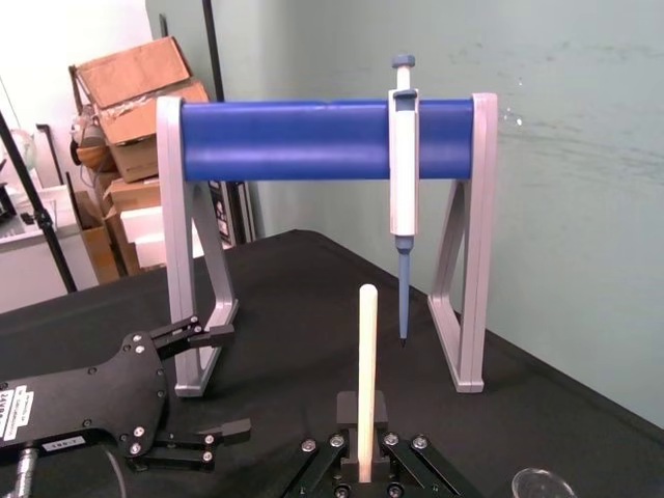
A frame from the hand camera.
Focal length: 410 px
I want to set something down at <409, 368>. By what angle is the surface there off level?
0 degrees
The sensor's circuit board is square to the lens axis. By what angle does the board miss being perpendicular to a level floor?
26 degrees
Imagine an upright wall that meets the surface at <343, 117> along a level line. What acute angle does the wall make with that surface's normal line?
68 degrees
